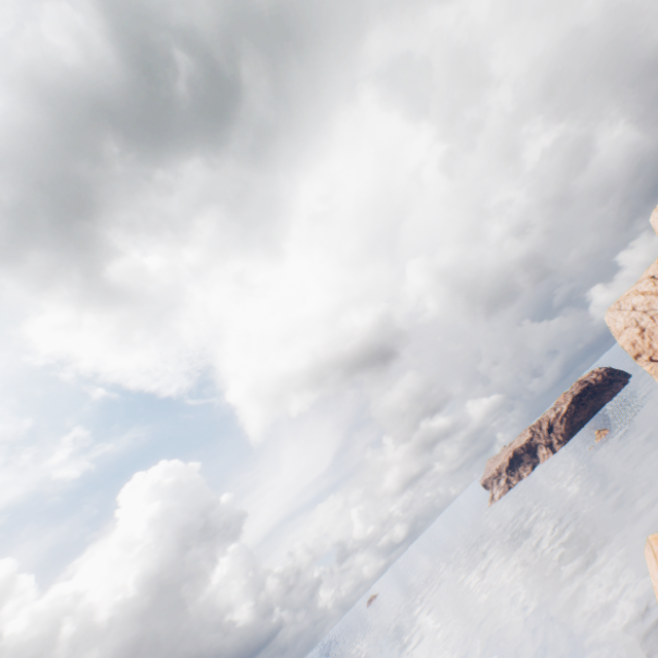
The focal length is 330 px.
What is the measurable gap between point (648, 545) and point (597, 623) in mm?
51668

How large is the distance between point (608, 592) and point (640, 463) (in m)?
42.0

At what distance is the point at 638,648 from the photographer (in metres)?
39.8

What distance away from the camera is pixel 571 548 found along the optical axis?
73.1m

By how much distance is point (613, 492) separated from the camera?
256 ft

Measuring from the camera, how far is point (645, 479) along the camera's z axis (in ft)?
233

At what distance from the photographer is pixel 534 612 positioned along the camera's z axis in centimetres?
6462

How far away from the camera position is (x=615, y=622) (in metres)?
46.0

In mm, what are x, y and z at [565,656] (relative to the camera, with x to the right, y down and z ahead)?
(34890, 48210, 48438)

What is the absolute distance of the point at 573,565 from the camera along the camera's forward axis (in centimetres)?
6669

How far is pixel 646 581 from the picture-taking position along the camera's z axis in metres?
47.4

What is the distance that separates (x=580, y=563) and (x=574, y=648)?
71.1 ft

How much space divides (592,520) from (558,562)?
41.7 feet

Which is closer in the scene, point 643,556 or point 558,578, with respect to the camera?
point 643,556

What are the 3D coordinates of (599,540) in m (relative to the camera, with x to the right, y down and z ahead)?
(54.55, 42.54, 66.25)

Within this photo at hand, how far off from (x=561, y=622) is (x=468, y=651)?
1193 inches

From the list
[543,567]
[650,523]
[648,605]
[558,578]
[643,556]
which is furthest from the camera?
[543,567]

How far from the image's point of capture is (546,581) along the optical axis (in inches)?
2768

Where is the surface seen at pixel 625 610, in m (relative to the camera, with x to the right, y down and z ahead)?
(41.75, 39.58, 46.31)

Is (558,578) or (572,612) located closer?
(572,612)

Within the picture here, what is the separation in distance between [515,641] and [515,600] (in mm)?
14717

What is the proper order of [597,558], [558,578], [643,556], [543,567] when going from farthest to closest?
1. [543,567]
2. [558,578]
3. [597,558]
4. [643,556]

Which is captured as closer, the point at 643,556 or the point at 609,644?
the point at 609,644
